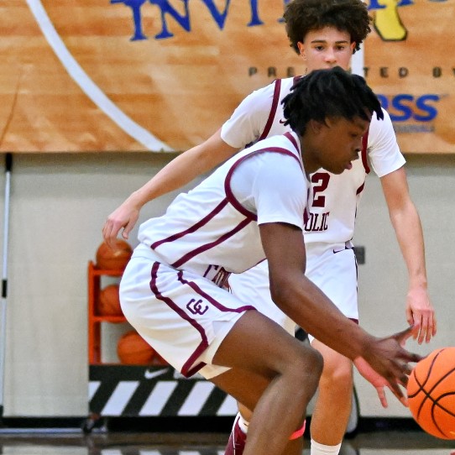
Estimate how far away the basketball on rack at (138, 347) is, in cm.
1999.8
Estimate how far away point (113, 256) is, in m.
19.983
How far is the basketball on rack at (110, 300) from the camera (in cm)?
2019.5
